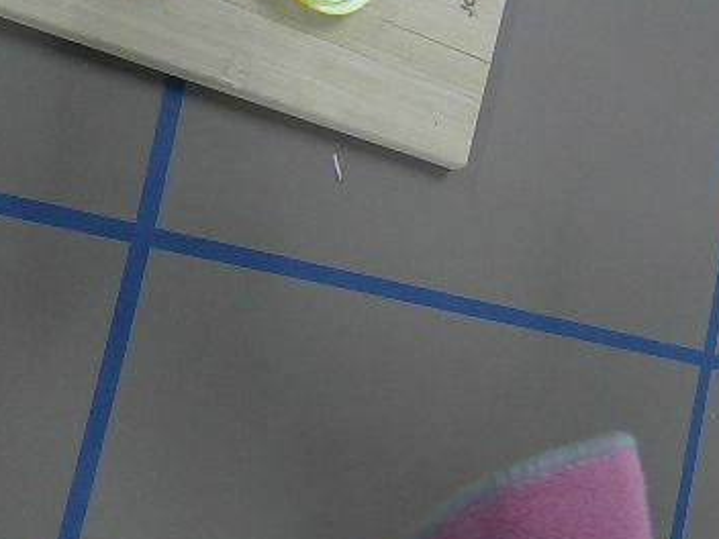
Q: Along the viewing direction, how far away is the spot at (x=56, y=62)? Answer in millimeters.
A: 464
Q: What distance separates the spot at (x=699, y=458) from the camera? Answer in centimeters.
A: 64.8
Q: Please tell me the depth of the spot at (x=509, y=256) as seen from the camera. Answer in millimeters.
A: 576
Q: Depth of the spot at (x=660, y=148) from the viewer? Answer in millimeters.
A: 621
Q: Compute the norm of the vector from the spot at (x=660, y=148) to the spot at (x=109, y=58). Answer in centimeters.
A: 35.7
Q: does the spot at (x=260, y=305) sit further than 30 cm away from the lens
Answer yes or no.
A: yes
